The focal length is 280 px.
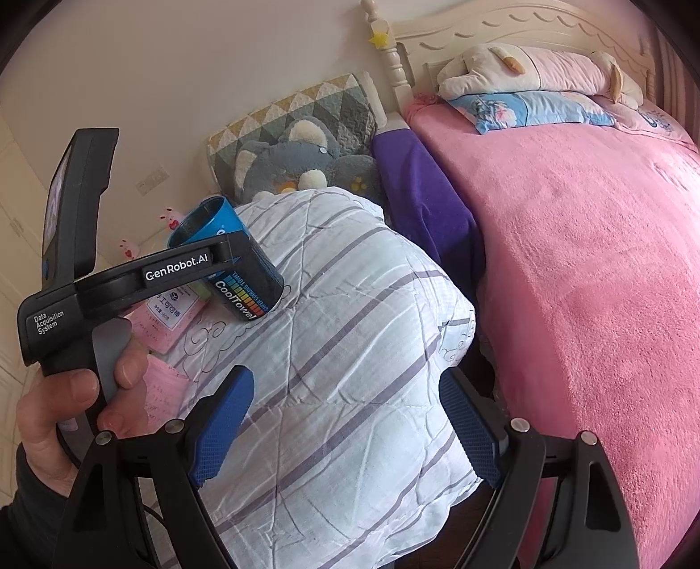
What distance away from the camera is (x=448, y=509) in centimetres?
19.7

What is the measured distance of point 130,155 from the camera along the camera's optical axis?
1.022 meters

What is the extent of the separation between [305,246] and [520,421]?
0.273 metres

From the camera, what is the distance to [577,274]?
32.0 cm

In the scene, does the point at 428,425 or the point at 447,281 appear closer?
the point at 428,425

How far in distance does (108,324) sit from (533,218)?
571 millimetres

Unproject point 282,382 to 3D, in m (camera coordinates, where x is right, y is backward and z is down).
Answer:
(-0.054, -0.205, 0.077)

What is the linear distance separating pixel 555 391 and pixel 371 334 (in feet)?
0.927

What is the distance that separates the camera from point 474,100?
0.680m

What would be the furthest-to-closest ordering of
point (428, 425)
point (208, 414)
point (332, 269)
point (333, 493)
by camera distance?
point (332, 269) → point (428, 425) → point (333, 493) → point (208, 414)

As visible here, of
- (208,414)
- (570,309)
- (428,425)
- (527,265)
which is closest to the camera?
(208,414)

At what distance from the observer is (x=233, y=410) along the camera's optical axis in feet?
0.298

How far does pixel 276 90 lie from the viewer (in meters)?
0.923

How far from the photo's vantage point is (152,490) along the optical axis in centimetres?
16.0

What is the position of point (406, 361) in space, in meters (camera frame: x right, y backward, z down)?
(0.041, -0.190, 0.055)

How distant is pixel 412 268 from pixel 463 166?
0.478 meters

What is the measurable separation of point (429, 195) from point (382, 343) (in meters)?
0.424

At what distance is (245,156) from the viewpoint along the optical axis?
0.871 m

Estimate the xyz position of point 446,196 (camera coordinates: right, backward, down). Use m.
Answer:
(0.195, -0.519, -0.180)

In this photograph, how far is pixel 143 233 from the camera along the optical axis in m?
1.416

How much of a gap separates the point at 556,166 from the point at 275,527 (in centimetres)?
78.3
